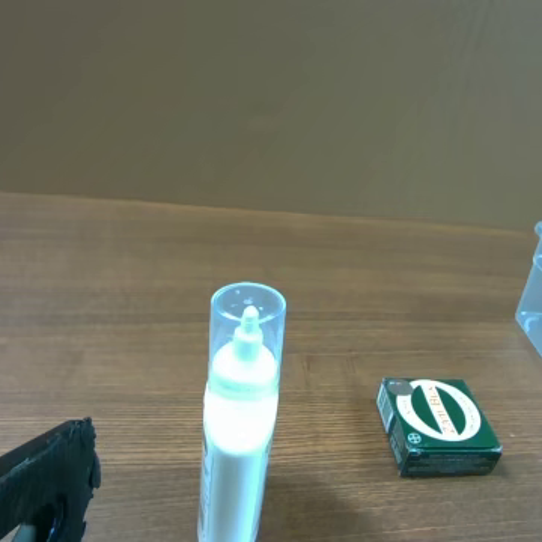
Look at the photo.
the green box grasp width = 2.7 inches.
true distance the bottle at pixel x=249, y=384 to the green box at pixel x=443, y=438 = 6.6 inches.
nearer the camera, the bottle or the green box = The bottle.
